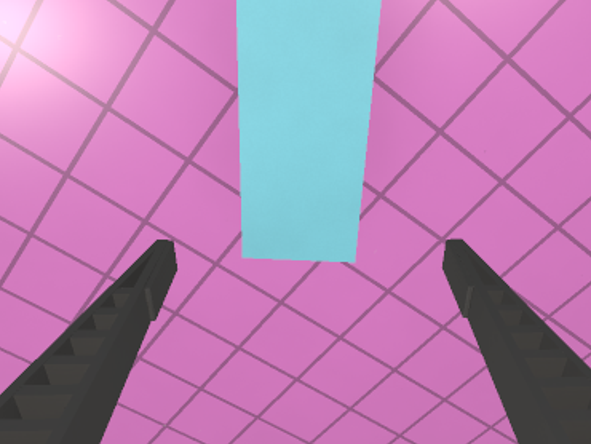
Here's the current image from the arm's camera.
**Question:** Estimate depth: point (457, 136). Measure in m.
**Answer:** 0.209 meters

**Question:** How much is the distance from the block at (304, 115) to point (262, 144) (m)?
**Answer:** 0.018 meters

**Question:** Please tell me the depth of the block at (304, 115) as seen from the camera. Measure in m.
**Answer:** 0.153 meters

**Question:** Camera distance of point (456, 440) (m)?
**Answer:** 0.314 meters

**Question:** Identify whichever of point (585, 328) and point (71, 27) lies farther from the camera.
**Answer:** Point (585, 328)

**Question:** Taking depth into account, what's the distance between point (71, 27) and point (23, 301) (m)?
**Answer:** 0.153 meters

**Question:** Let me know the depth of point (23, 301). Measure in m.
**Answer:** 0.270 meters

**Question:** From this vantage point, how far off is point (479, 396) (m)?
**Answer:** 0.293 meters

